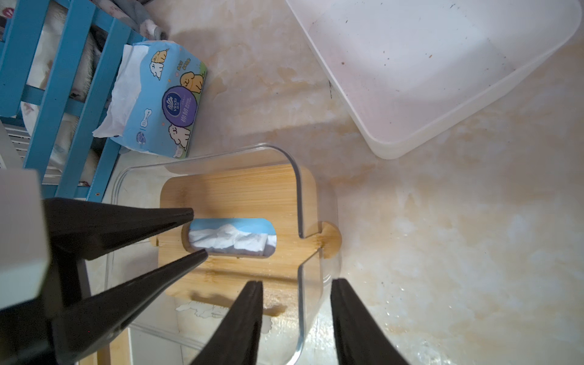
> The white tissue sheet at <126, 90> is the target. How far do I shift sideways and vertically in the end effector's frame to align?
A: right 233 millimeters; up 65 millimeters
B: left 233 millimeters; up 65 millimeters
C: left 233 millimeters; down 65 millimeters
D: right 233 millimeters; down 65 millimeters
B
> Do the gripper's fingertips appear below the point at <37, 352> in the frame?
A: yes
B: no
B
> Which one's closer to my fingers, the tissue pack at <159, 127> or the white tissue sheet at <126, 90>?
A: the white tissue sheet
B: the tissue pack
B
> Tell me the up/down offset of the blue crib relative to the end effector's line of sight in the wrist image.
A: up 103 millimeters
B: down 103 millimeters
A
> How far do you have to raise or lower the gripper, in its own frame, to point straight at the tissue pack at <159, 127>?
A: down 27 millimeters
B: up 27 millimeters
B
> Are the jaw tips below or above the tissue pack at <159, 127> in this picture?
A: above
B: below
B
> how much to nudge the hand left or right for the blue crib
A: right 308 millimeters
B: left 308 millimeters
B
